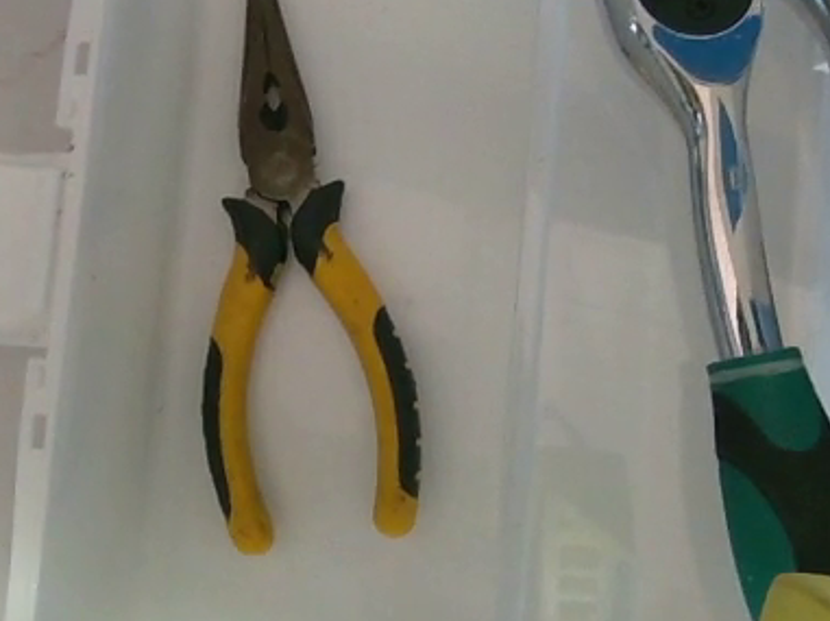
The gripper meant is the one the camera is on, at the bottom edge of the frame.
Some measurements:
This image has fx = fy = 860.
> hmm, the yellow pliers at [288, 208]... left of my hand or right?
Left
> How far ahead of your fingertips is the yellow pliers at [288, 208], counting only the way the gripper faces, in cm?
Roughly 15.5 cm
